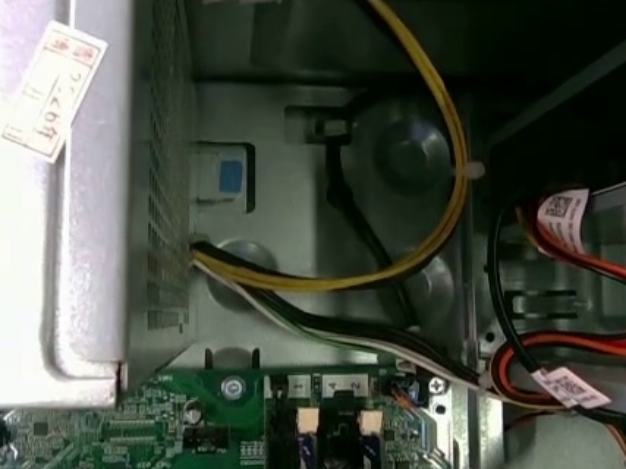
1. Checking: how far is the white sticker at column 53, row 90 from my camera right now?
Options: 13.1 centimetres | 27.1 centimetres | 6.4 centimetres
6.4 centimetres
2. Checking: how far is the white clips at column 307, row 418 from my camera right now?
Options: 18.8 centimetres | 31.0 centimetres
18.8 centimetres
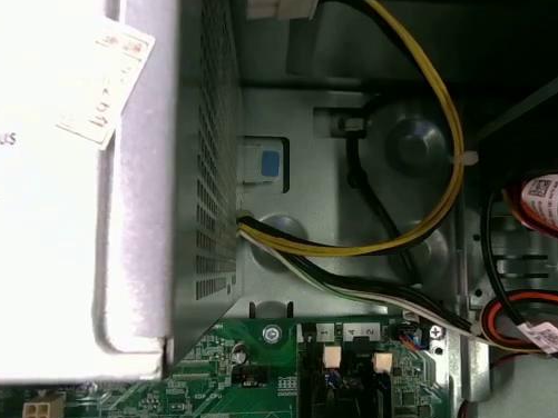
3. Checking: how far is the silver power supply at column 64, row 162 from my camera right now?
Options: 11.0 centimetres | 5.3 centimetres
5.3 centimetres
4. Checking: how far is the point at column 470, row 305 from my camera right now?
Options: 19.8 centimetres | 12.8 centimetres
19.8 centimetres
